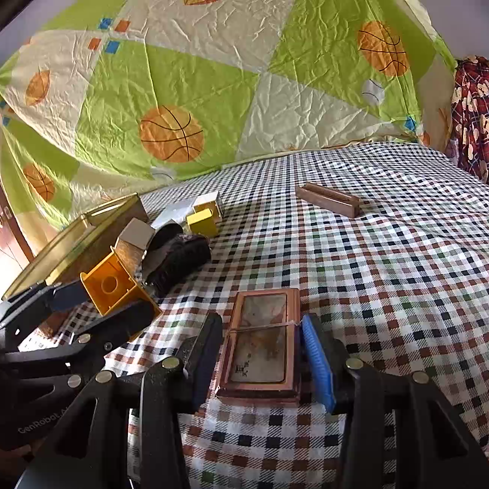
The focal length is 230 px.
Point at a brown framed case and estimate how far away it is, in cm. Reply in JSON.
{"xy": [258, 372], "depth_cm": 10.0}
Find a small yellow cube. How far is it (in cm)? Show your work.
Location: (200, 223)
Edge pixels: (189, 228), (214, 221)
Size in pixels = sqrt((214 - 189)^2 + (228 - 221)^2) = 26 px
Physical size ≈ 2.9 cm
Depth = focal length * physical size / size in pixels = 230 * 2.9 / 26 = 25.7 cm
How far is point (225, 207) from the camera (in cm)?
33.1
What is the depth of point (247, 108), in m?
0.43
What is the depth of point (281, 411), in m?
0.10
